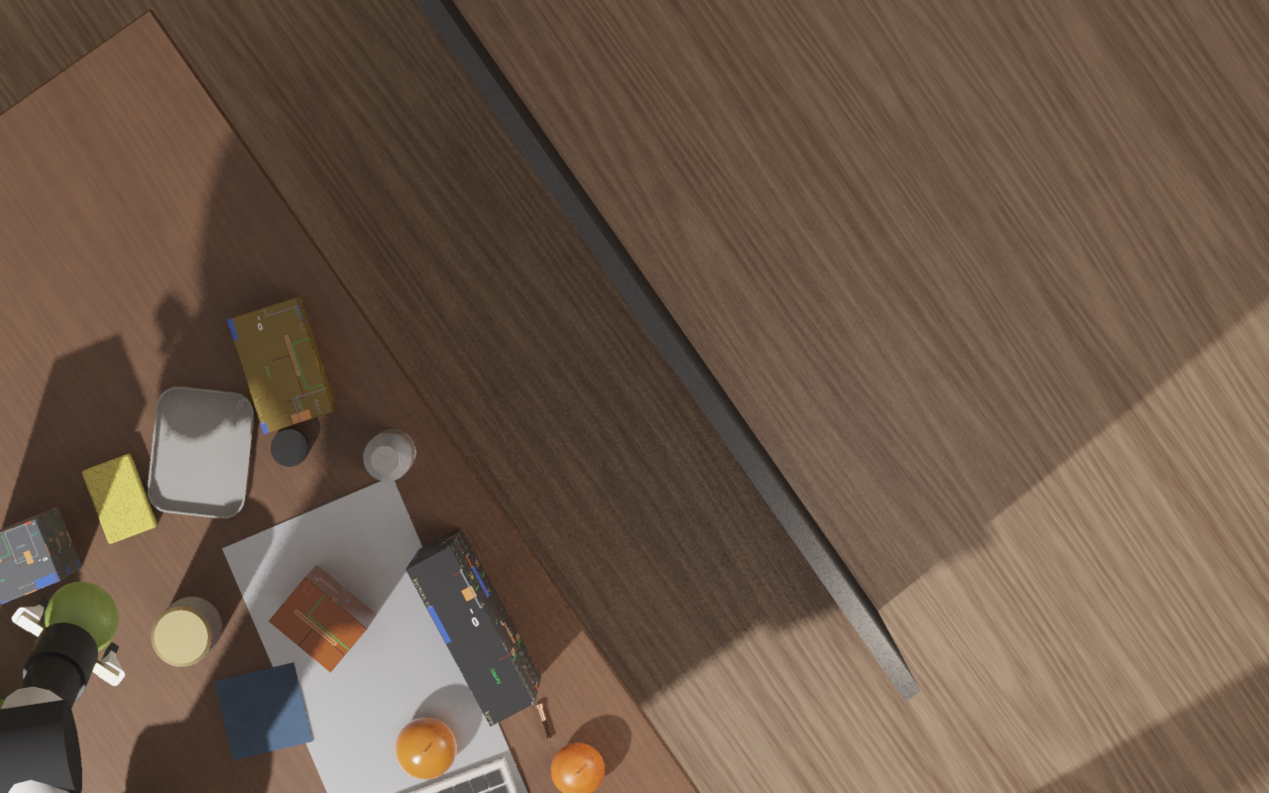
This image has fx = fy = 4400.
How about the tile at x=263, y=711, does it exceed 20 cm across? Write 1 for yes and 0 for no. 0
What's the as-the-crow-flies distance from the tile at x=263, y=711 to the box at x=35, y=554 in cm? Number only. 34
